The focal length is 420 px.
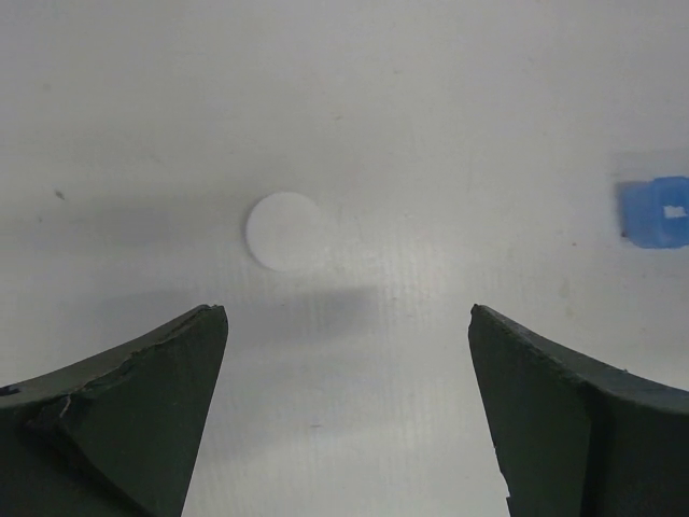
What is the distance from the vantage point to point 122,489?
8.3 cm

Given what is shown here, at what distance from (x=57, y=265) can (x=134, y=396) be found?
135 millimetres

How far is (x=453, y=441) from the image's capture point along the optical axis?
23.0 centimetres

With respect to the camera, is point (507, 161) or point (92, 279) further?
point (507, 161)

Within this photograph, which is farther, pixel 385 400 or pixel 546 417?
pixel 385 400

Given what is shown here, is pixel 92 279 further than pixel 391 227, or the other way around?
pixel 391 227

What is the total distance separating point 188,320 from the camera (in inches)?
4.80

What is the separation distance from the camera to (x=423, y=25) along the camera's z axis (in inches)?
8.96

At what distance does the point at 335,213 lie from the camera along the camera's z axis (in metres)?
0.216

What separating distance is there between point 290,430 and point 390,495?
0.066 metres

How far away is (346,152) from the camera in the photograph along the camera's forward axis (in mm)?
218

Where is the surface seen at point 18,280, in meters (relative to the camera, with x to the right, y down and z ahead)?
(-0.144, 0.008, 0.185)

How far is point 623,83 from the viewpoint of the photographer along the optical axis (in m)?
0.256

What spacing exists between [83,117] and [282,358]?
14.5cm

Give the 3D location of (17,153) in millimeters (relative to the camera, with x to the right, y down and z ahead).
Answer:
(-145, -49, 185)

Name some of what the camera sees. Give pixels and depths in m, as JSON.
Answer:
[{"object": "white disc", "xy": [282, 232], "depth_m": 0.210}]

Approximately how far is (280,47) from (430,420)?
0.209 metres

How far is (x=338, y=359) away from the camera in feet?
0.709
